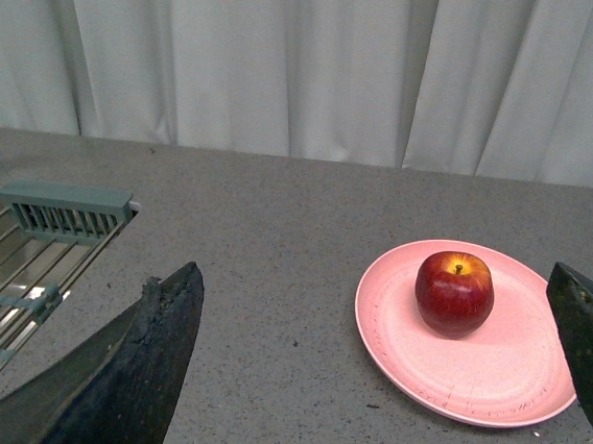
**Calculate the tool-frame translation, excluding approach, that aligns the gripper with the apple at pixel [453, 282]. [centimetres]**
10.3 centimetres right / 19.8 centimetres down

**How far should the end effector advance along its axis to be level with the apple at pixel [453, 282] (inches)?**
8.7 inches

